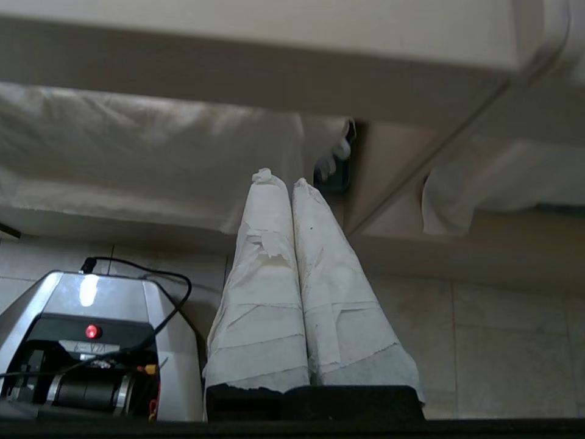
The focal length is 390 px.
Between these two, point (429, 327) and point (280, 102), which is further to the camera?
point (429, 327)

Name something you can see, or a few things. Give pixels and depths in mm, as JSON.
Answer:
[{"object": "pale cloth", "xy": [107, 159], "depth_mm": 673}, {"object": "tiled floor", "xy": [503, 341], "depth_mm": 1163}]

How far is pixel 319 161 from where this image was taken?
2.287 feet

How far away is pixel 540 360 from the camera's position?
1.166 meters

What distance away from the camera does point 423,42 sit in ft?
0.919

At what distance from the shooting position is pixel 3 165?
2.238 ft

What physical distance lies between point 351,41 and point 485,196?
1.793 feet

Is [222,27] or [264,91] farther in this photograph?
[264,91]

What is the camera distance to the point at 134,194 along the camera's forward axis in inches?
28.30

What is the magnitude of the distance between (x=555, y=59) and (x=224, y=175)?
0.498 meters

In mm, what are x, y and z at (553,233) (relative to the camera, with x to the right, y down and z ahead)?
(502, 27, 814)

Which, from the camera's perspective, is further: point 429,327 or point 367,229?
point 429,327

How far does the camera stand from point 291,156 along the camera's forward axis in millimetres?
634

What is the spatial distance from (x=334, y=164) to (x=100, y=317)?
588 mm

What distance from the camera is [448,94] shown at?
0.325m

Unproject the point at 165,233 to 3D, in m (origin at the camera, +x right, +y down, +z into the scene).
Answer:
(-0.286, 0.032, 0.867)

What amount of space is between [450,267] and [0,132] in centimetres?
99.2

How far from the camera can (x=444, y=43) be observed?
28.2 cm
